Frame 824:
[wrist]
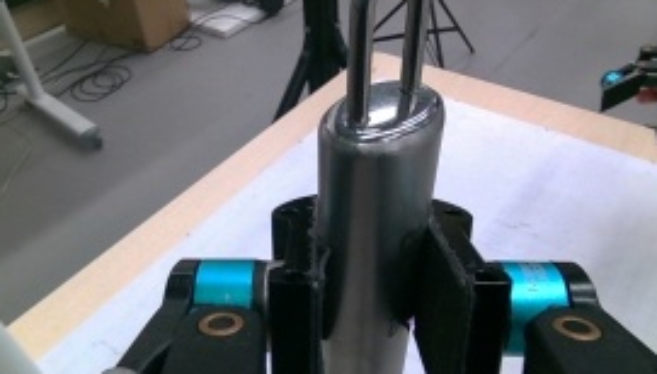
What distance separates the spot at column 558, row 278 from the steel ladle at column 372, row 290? 32 mm.
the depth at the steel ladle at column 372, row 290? 98 mm.
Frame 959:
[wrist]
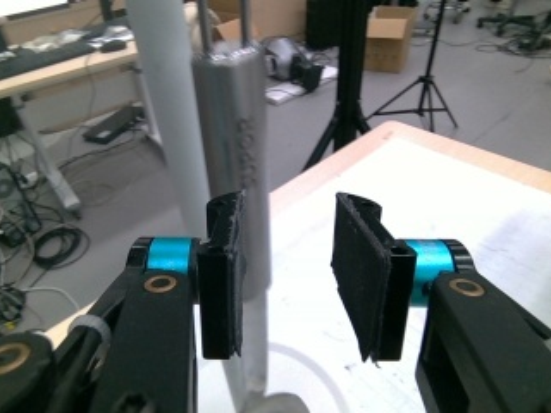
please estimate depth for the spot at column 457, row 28 3747 mm.
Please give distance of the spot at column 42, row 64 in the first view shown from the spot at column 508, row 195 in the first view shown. 2308 mm.
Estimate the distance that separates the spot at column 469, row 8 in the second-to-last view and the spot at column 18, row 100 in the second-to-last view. 2059 mm.
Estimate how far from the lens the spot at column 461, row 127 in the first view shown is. 710 mm.
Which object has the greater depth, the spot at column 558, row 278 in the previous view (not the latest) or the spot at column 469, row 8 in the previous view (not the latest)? The spot at column 469, row 8 in the previous view (not the latest).
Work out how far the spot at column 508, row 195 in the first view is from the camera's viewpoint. 605 mm.
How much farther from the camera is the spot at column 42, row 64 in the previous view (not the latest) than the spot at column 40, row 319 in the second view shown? 1053 mm.
